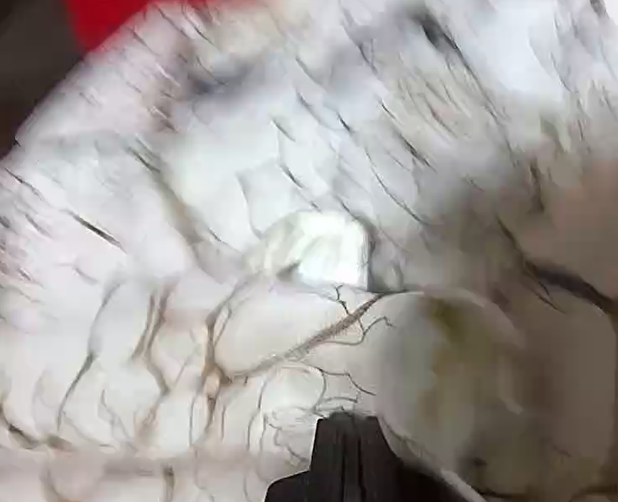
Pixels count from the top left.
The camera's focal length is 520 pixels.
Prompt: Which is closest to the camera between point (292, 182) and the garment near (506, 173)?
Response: The garment near (506, 173)

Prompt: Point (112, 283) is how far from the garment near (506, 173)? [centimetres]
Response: 15.4 centimetres

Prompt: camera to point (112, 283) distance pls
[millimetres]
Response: 200 millimetres

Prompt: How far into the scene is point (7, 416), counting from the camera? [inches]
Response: 7.6 inches

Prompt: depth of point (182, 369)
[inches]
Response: 6.4 inches

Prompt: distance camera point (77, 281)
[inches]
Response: 8.2 inches

